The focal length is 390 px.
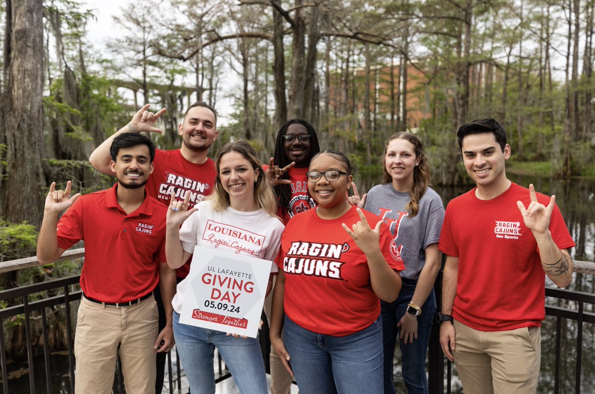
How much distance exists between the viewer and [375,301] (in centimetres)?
210

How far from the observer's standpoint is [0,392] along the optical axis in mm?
9219

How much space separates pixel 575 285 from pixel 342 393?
11635 millimetres

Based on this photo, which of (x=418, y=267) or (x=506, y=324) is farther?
(x=418, y=267)

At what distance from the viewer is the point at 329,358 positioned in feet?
6.85

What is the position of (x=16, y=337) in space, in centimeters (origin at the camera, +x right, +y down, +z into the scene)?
(-640, 321, 895)

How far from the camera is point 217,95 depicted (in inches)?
1249

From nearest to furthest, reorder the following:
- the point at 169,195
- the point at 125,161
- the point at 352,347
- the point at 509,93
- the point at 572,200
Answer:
the point at 352,347, the point at 125,161, the point at 169,195, the point at 572,200, the point at 509,93

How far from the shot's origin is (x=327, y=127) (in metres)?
24.7

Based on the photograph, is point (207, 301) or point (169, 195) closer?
point (207, 301)

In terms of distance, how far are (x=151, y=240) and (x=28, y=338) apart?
1094mm

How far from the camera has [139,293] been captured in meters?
2.41

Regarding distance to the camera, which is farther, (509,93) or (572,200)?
(509,93)

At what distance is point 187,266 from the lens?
106 inches

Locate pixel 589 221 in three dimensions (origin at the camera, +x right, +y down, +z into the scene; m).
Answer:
(11.37, 0.96, 15.27)

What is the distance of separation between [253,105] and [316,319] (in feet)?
94.4

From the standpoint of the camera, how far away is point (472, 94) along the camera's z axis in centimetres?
3797

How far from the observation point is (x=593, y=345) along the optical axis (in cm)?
843

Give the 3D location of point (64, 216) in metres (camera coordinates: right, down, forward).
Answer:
(-1.42, 0.12, 2.38)

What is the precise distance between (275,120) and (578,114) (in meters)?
25.0

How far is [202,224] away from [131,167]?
0.58 meters

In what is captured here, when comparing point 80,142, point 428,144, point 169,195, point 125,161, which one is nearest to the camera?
point 125,161

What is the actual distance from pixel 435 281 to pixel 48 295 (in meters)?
8.84
